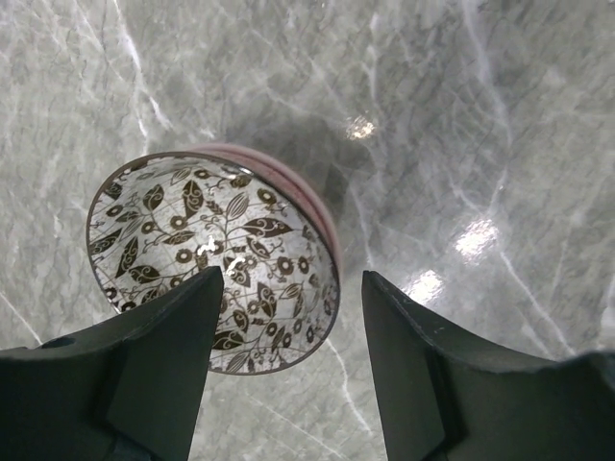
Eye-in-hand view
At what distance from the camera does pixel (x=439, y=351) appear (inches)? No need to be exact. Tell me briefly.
From the viewpoint of this photo, pixel (x=439, y=351) is 3 in away.
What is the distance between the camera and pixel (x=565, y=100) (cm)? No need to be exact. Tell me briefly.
Pixel (x=565, y=100) is at a depth of 19 cm.
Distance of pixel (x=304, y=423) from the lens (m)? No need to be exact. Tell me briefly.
The depth of pixel (x=304, y=423) is 0.28 m.
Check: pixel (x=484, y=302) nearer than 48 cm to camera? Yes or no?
Yes.
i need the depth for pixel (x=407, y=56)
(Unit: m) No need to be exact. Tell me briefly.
The camera sees pixel (x=407, y=56) at a depth of 0.20 m.
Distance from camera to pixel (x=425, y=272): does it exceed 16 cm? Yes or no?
Yes.
